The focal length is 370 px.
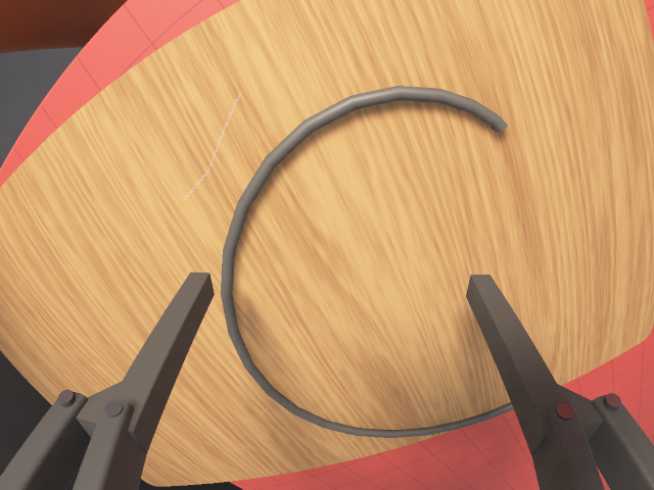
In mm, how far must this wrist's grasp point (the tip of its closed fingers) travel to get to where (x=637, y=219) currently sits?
153

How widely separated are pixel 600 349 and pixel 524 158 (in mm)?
146

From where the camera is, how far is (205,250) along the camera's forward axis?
0.147m

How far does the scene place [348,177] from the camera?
13.3 cm

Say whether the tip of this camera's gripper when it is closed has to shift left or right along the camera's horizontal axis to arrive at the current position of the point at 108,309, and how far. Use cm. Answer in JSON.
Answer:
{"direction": "left", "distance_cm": 11.5}

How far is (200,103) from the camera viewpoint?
0.120m

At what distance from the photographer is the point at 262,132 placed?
0.125 meters

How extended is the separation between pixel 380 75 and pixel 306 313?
0.103m

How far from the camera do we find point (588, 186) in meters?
0.132

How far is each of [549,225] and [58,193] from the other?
0.217m

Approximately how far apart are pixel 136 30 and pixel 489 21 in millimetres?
126

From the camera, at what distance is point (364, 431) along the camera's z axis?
0.655ft

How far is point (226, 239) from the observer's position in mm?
140

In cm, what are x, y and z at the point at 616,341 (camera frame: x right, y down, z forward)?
(18.2, 6.2, 17.8)

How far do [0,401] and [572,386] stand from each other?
2.003ft

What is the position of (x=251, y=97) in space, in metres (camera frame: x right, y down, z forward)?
(-0.026, -0.051, 0.119)

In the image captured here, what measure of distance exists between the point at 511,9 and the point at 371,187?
0.086 metres

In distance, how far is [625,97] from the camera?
0.112 metres

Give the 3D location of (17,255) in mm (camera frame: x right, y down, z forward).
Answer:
(-165, 6, 149)

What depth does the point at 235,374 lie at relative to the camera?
0.181 meters
